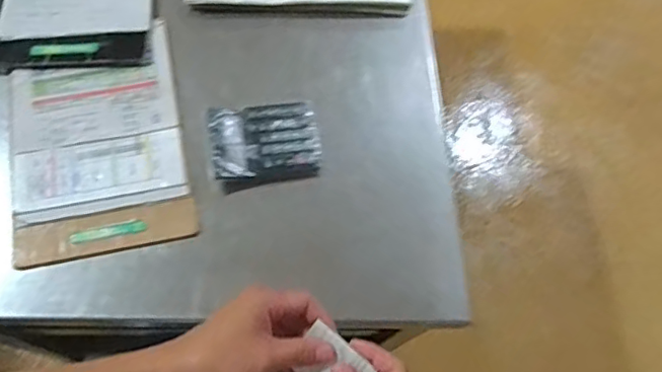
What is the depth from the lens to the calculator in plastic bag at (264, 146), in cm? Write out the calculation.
Opposite edges: (209, 146), (321, 146)
Real size across the line of sight ≈ 14.8 cm
Size in the image = 321 − 209 = 112 px
Focal length ≈ 570 px
Distance = focal length × real size / size in the image = 570 × 14.8 / 112 = 75.3 cm
